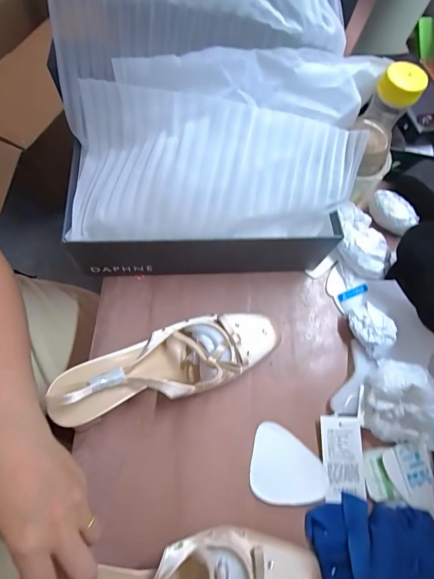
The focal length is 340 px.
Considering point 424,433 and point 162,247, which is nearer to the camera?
point 162,247

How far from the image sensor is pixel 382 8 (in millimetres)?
527

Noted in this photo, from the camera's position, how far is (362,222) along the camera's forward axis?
456 millimetres

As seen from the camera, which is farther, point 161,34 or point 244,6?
point 161,34

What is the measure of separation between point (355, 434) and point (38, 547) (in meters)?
0.307

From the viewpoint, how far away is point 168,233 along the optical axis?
342mm

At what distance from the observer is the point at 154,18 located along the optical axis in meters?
0.272

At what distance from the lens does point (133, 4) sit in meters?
0.264

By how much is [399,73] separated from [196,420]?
1.340 feet

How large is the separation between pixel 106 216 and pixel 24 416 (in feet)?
0.643

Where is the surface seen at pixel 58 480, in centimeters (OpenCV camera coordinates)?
(-12.3, 14.6, 26.9)

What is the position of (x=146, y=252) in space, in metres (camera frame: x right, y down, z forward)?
(-0.076, -0.041, 0.361)

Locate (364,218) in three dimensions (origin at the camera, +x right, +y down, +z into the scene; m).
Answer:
(0.196, -0.096, 0.455)

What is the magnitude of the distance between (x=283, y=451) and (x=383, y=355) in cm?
15.8

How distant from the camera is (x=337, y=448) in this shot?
379mm

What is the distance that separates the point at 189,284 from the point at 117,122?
0.210 m

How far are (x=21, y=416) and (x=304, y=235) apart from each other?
12.38 inches

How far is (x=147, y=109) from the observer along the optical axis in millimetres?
304

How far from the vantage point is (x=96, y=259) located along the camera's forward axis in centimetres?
38.1

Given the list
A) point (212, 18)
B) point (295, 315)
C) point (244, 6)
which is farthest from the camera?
point (295, 315)

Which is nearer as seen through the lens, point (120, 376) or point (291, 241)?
point (120, 376)

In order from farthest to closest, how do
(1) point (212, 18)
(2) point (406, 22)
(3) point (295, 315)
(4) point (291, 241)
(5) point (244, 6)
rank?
1. (2) point (406, 22)
2. (3) point (295, 315)
3. (4) point (291, 241)
4. (1) point (212, 18)
5. (5) point (244, 6)

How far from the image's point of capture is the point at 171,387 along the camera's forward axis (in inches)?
13.21
